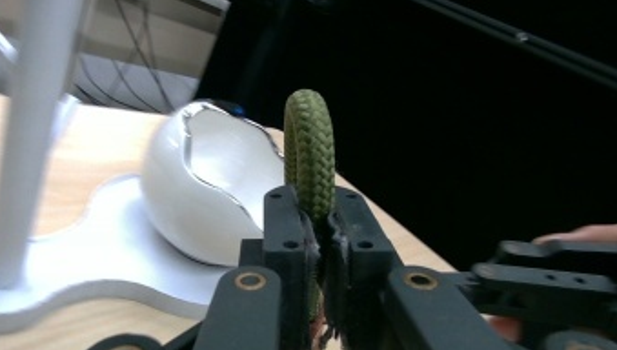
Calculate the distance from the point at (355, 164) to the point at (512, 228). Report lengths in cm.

About 51.6 centimeters apart.

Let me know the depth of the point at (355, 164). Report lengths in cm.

Roughly 140.2 centimeters.

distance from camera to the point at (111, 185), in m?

Somewhere near 0.326 meters.

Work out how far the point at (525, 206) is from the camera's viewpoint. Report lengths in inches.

Looks like 45.7 inches.

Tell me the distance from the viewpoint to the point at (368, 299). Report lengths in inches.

That's 3.2 inches.

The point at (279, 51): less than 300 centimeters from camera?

yes

